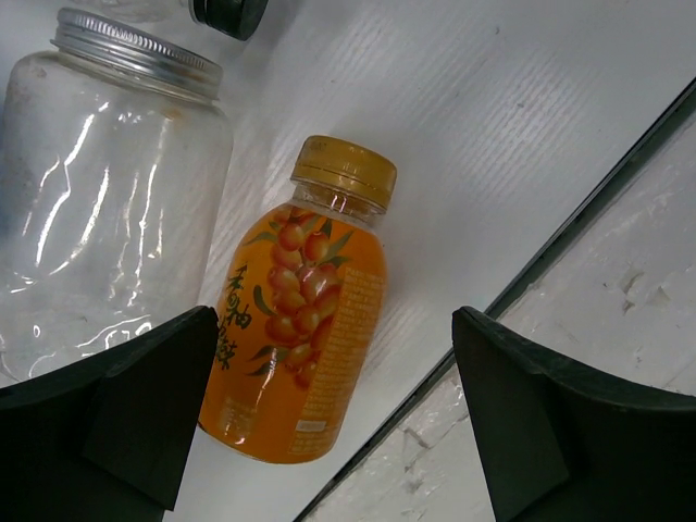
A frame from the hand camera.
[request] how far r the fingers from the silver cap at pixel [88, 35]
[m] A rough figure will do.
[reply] The distance separating the silver cap at pixel [88, 35] from the fingertips is 0.12 metres.
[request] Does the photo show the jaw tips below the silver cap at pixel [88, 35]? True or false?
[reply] True.
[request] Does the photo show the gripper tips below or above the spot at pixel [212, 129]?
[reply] In the photo, the gripper tips are below the spot at pixel [212, 129].
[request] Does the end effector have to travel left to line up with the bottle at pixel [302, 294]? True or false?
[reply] True.
